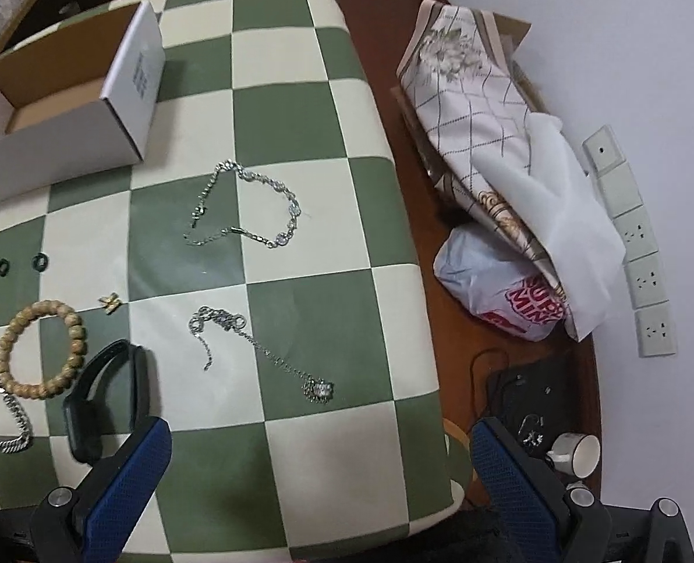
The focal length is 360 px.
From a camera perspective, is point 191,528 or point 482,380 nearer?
point 191,528

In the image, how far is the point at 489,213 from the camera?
0.53 metres

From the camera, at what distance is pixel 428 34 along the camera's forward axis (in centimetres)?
54.9

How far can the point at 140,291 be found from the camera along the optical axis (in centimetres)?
19.4

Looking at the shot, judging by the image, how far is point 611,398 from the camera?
59.1cm

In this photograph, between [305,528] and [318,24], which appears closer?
[305,528]

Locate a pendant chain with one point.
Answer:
(259, 350)

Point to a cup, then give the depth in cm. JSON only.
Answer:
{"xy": [576, 455], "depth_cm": 54.9}

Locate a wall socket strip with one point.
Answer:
[637, 248]

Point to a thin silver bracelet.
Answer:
[244, 207]

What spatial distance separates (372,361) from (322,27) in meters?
0.30

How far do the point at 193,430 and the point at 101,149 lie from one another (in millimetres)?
194

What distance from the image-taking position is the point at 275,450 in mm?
184

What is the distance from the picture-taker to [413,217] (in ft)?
2.44

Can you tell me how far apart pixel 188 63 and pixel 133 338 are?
0.760ft

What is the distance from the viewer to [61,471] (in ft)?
0.50

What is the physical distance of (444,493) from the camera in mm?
193

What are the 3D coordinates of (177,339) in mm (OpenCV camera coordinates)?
(-99, 33, 191)

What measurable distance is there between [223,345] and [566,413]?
77.8 cm

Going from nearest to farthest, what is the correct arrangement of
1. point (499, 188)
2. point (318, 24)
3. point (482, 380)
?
point (318, 24) < point (499, 188) < point (482, 380)

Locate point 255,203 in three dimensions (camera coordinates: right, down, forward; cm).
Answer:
(-5.7, -5.1, 22.0)
